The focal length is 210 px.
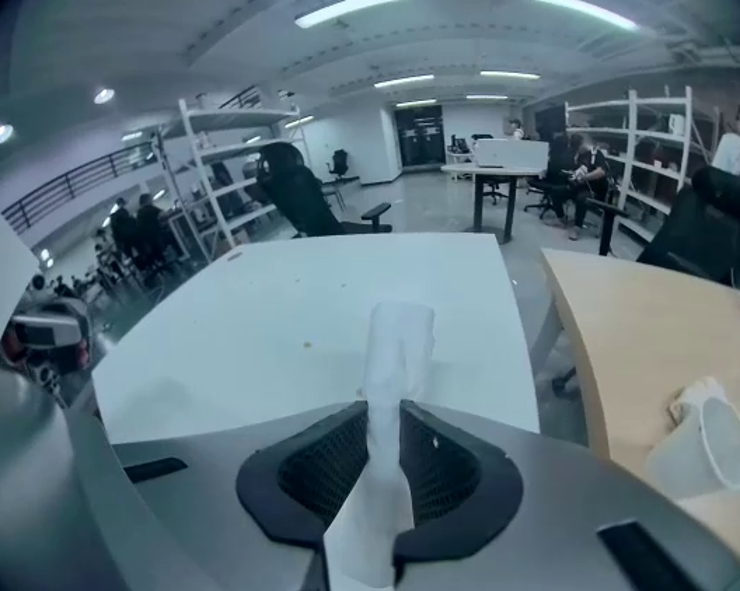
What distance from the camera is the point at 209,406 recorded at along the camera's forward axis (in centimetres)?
19.2

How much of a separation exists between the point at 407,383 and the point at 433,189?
5121 mm

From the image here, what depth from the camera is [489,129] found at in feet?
14.608

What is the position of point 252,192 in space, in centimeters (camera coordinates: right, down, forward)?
(-187.4, -164.1, 299.4)

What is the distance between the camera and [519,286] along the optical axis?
1.385 m

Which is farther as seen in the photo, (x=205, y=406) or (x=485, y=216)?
(x=485, y=216)

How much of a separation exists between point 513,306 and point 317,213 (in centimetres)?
101.3

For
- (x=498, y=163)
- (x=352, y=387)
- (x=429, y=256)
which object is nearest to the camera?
(x=352, y=387)

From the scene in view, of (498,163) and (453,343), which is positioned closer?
(453,343)

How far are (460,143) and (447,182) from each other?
42.33 inches

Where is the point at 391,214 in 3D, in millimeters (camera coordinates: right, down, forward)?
(345, -1318, 3329)

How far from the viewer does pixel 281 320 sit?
0.968ft

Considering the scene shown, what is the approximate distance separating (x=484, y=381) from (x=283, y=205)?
1210 millimetres

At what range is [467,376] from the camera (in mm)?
174

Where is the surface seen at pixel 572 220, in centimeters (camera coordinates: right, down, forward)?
(264.4, -102.2, 202.2)

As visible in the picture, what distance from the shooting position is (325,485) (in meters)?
0.065

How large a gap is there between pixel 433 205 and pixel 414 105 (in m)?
4.087

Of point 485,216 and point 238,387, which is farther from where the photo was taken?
point 485,216

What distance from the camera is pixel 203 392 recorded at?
20.9cm

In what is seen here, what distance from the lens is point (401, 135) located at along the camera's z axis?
5.435m

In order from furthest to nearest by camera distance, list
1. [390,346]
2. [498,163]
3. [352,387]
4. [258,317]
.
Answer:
[498,163]
[258,317]
[352,387]
[390,346]

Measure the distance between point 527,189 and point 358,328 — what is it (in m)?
5.045

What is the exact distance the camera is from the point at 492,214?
2632mm
